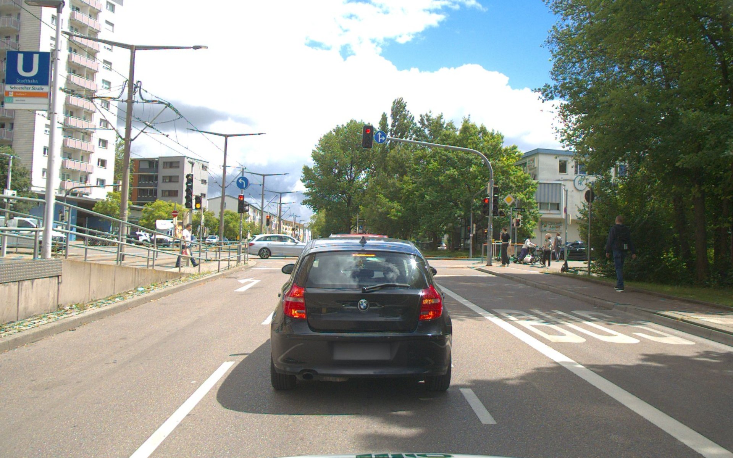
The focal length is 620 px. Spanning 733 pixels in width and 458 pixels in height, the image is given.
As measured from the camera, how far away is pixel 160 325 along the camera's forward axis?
9.75m

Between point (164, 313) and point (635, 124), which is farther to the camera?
point (635, 124)

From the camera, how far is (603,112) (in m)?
16.0

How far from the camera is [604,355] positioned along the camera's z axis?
7.82 m

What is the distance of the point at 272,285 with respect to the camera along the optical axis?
57.1 ft

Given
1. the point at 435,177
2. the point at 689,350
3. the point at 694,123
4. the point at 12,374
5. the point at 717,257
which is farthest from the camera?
the point at 435,177

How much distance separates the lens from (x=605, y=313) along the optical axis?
12.3 m

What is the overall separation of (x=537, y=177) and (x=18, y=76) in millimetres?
57839

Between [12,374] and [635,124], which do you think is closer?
[12,374]

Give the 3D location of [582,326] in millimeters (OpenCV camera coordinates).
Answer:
(3512, 1620, 10293)

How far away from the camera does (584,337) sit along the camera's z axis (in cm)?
923

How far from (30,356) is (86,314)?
2.62 meters

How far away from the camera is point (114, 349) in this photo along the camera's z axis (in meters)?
7.71

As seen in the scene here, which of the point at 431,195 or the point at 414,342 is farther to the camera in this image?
the point at 431,195

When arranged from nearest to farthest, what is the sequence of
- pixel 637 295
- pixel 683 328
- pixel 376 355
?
pixel 376 355, pixel 683 328, pixel 637 295

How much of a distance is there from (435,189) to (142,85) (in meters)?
33.5

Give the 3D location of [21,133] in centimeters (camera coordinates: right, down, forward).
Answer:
(-4514, -1127, 7934)

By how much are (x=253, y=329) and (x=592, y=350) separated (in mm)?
4895

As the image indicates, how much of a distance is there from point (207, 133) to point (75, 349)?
46.8 metres

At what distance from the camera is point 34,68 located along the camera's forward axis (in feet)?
32.6

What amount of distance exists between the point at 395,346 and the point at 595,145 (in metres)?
10.5

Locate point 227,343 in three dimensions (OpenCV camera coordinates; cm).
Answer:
(-192, 150, 818)

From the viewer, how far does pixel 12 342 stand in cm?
759
